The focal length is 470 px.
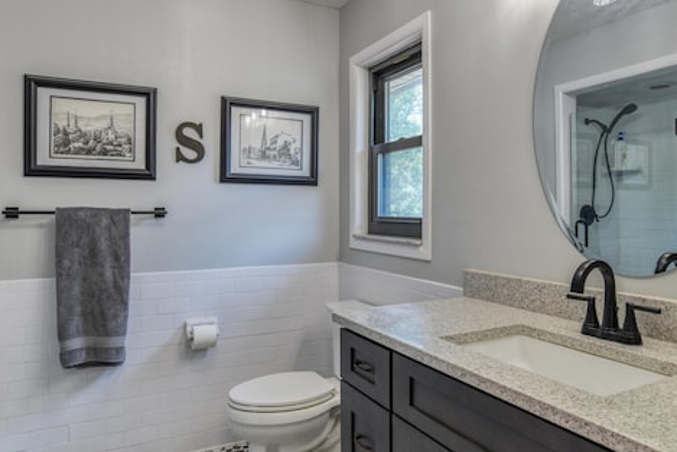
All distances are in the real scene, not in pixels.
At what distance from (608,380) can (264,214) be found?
1854mm

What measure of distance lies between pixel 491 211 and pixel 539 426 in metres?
0.97

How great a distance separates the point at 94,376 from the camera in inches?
88.8

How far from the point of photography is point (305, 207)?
8.91 feet

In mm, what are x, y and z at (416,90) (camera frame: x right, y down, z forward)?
(389, -679, 2331)

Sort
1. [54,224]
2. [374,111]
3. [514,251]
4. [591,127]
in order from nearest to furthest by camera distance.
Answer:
[591,127] → [514,251] → [54,224] → [374,111]

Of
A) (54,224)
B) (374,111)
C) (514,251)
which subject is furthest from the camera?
(374,111)

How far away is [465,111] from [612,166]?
639 mm

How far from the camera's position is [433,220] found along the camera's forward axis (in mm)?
2006

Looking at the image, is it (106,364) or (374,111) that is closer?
(106,364)

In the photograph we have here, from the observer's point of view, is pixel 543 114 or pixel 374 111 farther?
pixel 374 111

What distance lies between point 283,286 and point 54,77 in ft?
4.99

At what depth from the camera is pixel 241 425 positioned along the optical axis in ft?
6.42

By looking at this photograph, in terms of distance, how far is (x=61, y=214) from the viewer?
6.96 ft

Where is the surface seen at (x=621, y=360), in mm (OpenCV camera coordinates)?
(666, 315, 1125)

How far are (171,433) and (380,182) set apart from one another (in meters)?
1.68

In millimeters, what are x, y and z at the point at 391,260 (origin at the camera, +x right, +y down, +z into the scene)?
(262, 167, 2323)

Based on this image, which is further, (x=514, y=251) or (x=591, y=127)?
(x=514, y=251)

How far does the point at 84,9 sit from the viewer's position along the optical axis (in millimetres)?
2185

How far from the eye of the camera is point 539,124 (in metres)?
1.52

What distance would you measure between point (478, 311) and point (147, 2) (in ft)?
6.92

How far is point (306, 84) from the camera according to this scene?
269 cm

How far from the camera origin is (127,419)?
232cm
